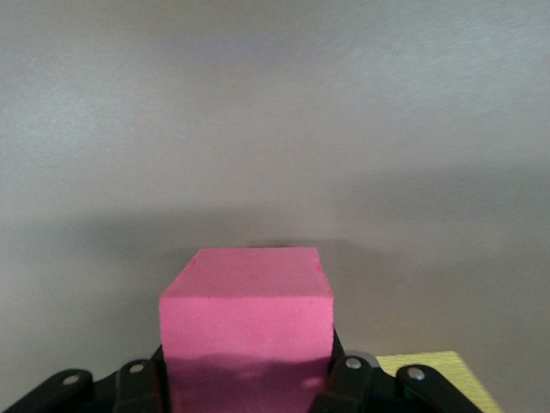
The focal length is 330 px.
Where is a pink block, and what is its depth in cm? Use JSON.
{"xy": [247, 317], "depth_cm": 10.9}
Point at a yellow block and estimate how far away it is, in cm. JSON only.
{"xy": [448, 363], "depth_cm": 20.5}
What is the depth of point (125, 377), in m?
0.106
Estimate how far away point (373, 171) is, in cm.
19.6
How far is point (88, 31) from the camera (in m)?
0.192
